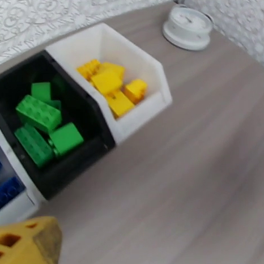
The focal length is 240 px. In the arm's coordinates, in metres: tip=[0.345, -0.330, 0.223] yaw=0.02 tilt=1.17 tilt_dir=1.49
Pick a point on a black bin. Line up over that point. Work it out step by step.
Black bin: at (74, 174)
Spot straight below the gripper: (123, 262)
Error right in the image ~ -0.069 m
Error up in the image ~ 0.101 m
Image right, in the arm's axes = (cos(yaw), sin(yaw)) = (cos(0.02), sin(0.02)) = (1.000, 0.020)
Image up, in the arm's axes = (-sin(yaw), cos(yaw)) = (-0.020, 1.000)
Move = error right * image right + error up * image up = -0.069 * (1.000, 0.020) + 0.101 * (-0.020, 1.000) = (-0.071, 0.100) m
Target = tip + move = (0.345, -0.330) + (-0.071, 0.100) = (0.274, -0.230) m
Length of the move = sqrt((-0.071)**2 + 0.100**2) = 0.123 m
Lined up before the move (within 0.02 m)? 0.123 >= 0.02, so no
